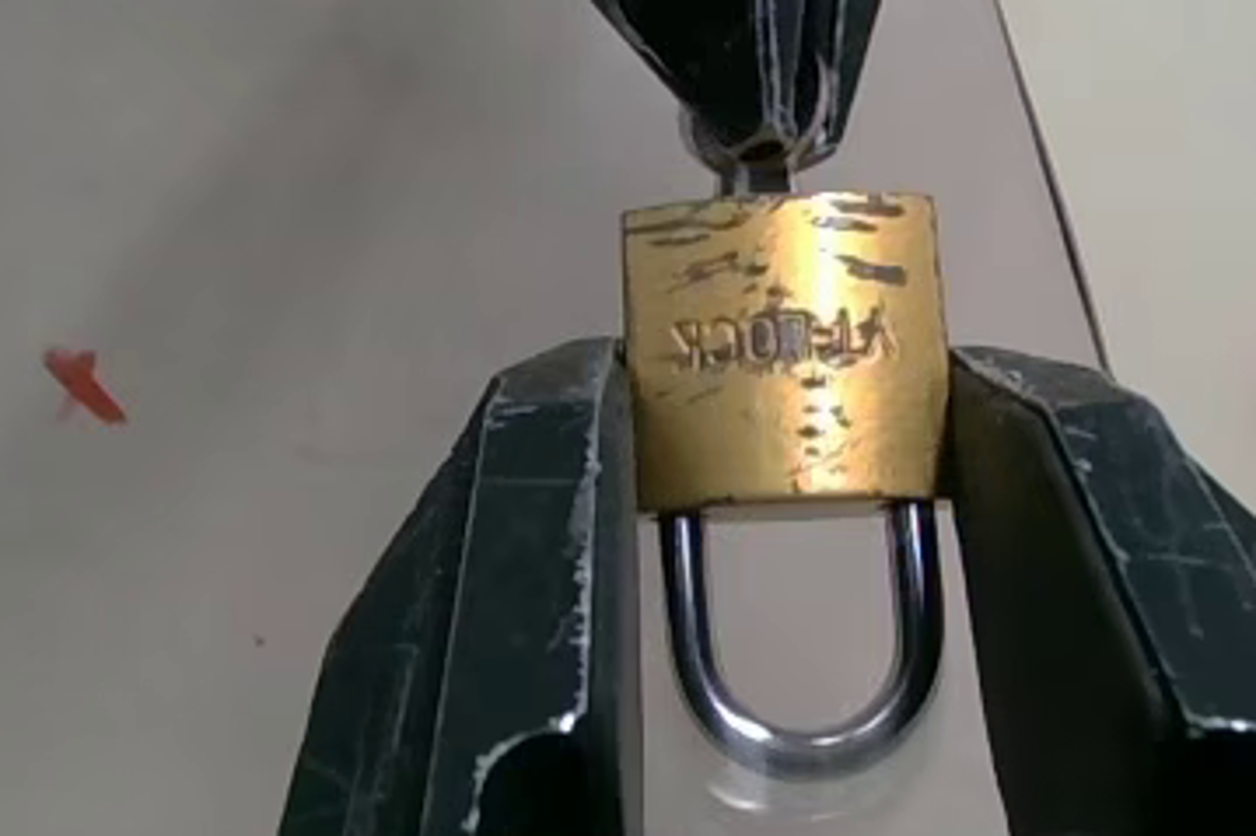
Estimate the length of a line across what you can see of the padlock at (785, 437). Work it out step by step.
True span: about 4.4 cm
Edge pixels: (785, 197), (785, 774)
Span in the image = 774 - 197 = 577 px
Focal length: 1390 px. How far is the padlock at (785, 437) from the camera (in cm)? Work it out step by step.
Depth = focal length * true span / span in the image = 1390 * 4.4 / 577 = 10.6 cm
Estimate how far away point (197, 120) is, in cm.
24.8
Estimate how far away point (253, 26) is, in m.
0.26
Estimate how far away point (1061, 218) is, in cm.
34.9
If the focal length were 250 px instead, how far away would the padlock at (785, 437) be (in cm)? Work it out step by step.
Depth = focal length * true span / span in the image = 250 * 4.4 / 577 = 1.9 cm
